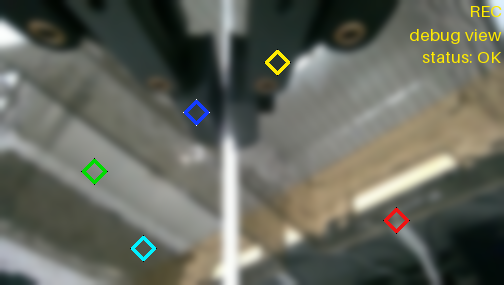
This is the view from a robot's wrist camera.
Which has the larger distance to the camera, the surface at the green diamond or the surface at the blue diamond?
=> surface at the green diamond
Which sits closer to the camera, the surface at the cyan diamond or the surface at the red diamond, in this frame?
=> surface at the red diamond
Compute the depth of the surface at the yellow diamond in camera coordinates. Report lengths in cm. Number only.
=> 6.3
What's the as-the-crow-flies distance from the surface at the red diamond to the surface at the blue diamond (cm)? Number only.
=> 17.1
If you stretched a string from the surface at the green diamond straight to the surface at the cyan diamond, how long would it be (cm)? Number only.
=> 11.2
